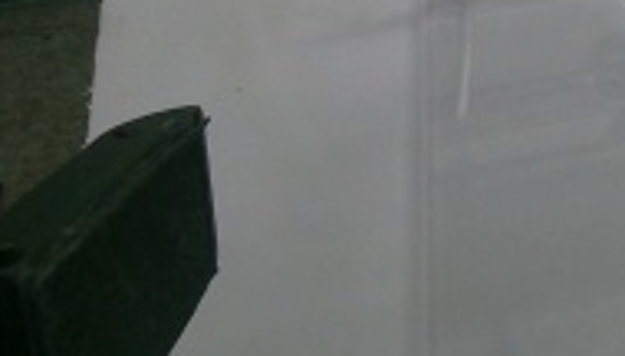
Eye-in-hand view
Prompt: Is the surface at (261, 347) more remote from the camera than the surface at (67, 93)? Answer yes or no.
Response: No

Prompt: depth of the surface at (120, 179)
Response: Approximately 7.8cm

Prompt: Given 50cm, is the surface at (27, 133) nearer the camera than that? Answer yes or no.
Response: No

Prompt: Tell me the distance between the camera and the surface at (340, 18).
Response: Approximately 23.6cm

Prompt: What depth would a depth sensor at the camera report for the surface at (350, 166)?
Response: Approximately 19.9cm

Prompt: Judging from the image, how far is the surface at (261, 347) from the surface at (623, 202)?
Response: Approximately 9.8cm

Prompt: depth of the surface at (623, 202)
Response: Approximately 18.1cm

